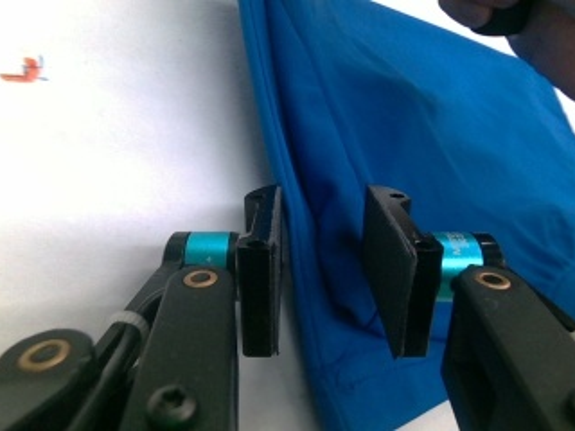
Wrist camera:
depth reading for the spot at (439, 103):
0.219 m
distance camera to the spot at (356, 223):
0.120 m
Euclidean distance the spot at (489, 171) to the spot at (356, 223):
0.129 m
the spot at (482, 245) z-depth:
0.083 m
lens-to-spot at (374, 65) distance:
0.199 m
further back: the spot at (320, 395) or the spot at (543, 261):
the spot at (543, 261)
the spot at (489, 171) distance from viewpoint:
0.210 m
